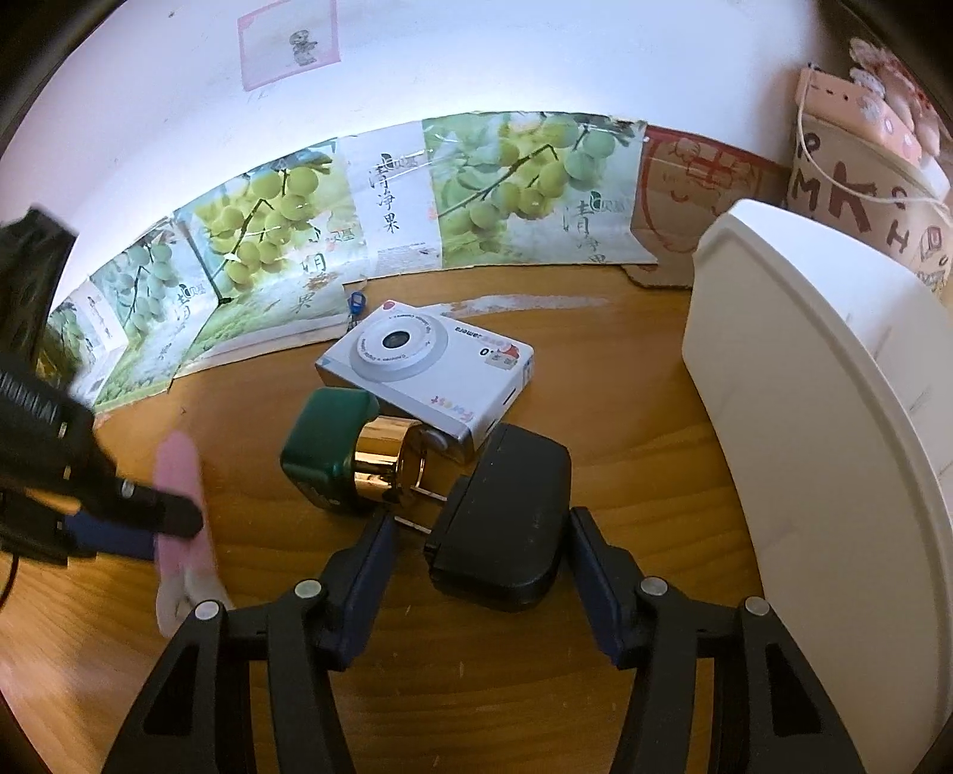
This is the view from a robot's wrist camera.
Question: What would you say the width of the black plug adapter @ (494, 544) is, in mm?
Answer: 37mm

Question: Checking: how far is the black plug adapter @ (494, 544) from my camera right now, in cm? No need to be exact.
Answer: 10cm

